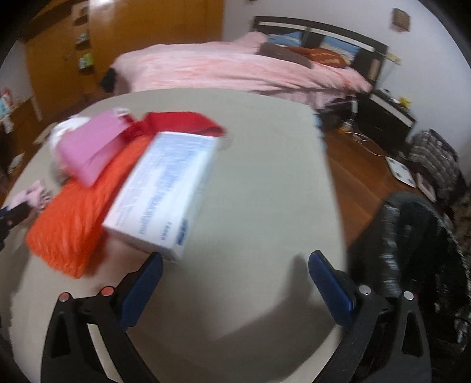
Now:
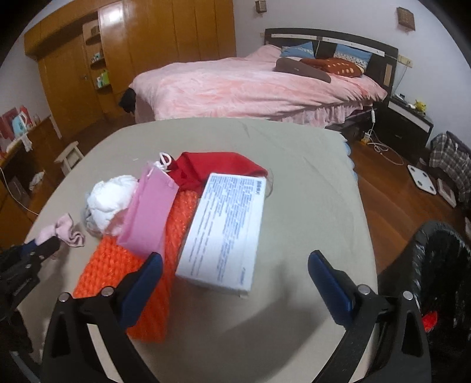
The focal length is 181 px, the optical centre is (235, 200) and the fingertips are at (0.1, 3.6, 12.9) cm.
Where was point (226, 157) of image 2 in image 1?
[187, 116]
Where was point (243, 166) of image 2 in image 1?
[202, 125]
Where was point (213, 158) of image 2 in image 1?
[174, 117]
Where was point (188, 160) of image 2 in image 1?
[151, 119]
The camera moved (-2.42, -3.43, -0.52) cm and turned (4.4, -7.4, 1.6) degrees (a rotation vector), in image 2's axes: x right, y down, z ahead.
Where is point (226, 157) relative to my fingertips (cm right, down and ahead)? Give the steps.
Match in image 1: (187, 116)
Lens distortion: too large to triangulate
Depth by eye ≈ 22.7 cm
Right of the camera ≈ -1.1 cm
Down from the camera ≈ -5.6 cm
Offset = (right, down, depth) - fingertips = (-1.1, -5.6, 22.7) - (0.1, 3.6, 12.9) = (-1.2, -9.2, 9.8) cm
Between the fingers? no
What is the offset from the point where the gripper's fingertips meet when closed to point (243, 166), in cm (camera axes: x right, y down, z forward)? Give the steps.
Match in image 1: (202, 125)
Lens distortion: too large to triangulate
Depth by eye ≈ 21.7 cm
Right of the camera = (x - centre x) * depth / focal length = (243 - 235) * 21.7 / 181 = 1.0 cm
Down from the camera = (y - centre y) * depth / focal length = (166 - 200) * 21.7 / 181 = -4.1 cm
Offset = (right, down, depth) - fingertips = (1.0, -4.1, 21.7) - (0.1, 3.6, 12.9) = (0.9, -7.7, 8.8) cm
Between the fingers? no
